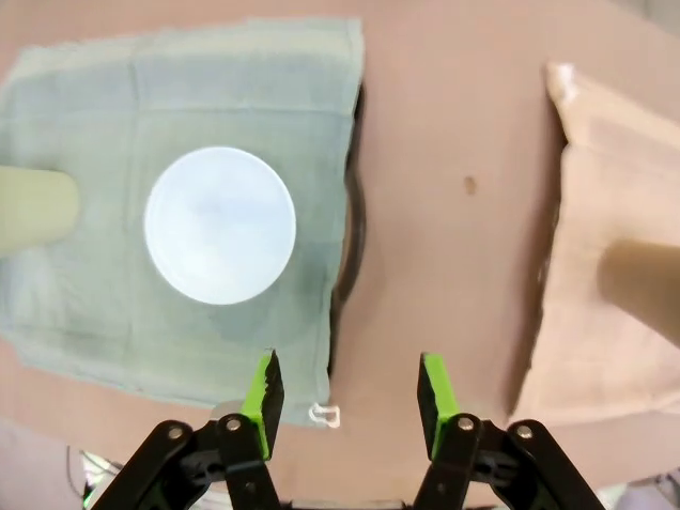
**What distance separates the bowl seen at [219, 223] from the camera? Report lengths in millimetres. No need to be exact.**
268 mm

**What's the distance from my viewpoint to the surface at [507, 400]? Report lengths in millimetres. No need to be exact.**
350 mm

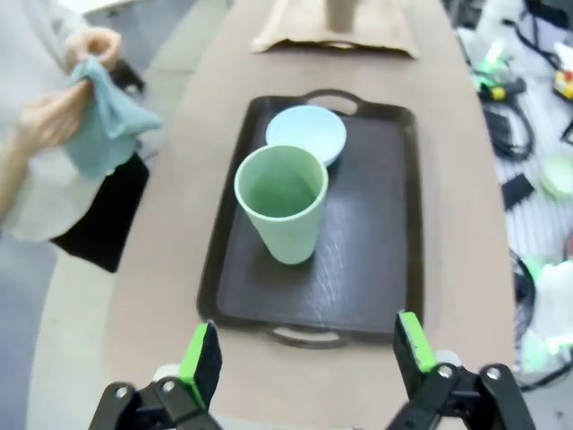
**What distance separates the mint tumbler seen at [280, 202] from the camera? Report lengths in millimetres. No need to be exact.**
393 mm

**What's the distance from my viewpoint to the dark tray seen at [367, 270]? Report lengths in millimetres. No need to be exact.**
419 mm

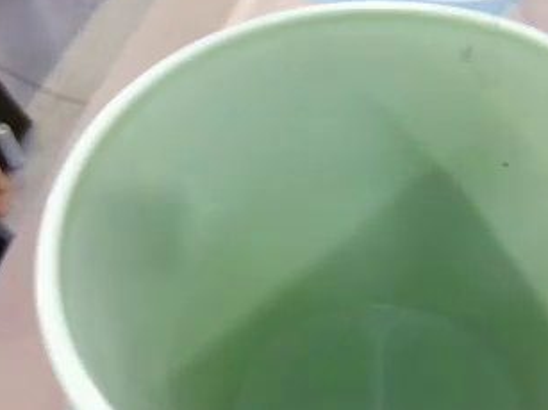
**What distance separates the surface at [404, 168] from the camera? Report lengths in millimetres. No need to be exact.**
135 mm

**What's the distance from my viewpoint to the surface at [331, 200]? Report lengths in millimetres. No need to be exact.**
142 mm

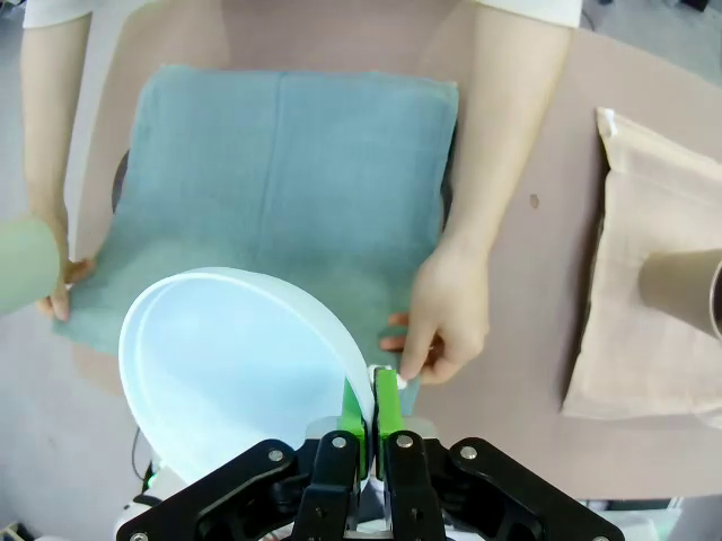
**What distance separates the surface at [393, 506] from the camera? Report lengths in millimetres. No need to be exact.**
82 mm

**What's the distance from my viewpoint to the light blue bowl seen at [231, 365]? Report lengths in millimetres. No need to be exact.**
157 mm

